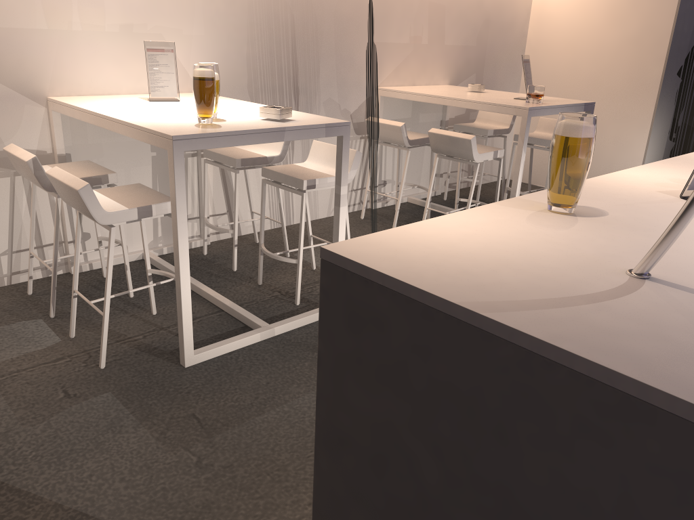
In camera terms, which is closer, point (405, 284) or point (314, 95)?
point (405, 284)

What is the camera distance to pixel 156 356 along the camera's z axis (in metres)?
2.92

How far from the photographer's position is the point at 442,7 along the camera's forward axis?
216 inches

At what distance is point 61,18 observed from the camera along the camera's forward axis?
3396 millimetres

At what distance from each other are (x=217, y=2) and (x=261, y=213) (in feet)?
4.98

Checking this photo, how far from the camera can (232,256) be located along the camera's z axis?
4.25m

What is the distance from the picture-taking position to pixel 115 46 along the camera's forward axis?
3639mm

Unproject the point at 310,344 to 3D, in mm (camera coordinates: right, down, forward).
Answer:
(-188, 436, 3109)

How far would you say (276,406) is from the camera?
258 cm

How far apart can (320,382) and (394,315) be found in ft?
1.03

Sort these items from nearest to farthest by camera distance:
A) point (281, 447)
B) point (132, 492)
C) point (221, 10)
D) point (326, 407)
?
point (326, 407), point (132, 492), point (281, 447), point (221, 10)

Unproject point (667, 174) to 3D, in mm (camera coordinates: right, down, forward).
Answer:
(1132, -302, 2120)

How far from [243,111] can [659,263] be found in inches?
98.8

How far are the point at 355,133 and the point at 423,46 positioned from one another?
1090mm

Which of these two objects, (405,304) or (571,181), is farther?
(571,181)

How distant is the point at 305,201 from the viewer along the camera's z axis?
3.35 metres

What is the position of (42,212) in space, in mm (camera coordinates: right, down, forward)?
(-1841, -285, 3632)

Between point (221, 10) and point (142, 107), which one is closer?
point (142, 107)

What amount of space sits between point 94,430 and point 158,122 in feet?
4.48

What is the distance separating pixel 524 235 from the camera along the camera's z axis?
137 cm

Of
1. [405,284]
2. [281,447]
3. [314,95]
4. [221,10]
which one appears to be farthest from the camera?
[314,95]

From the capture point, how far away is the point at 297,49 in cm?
454

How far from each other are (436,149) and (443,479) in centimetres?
368
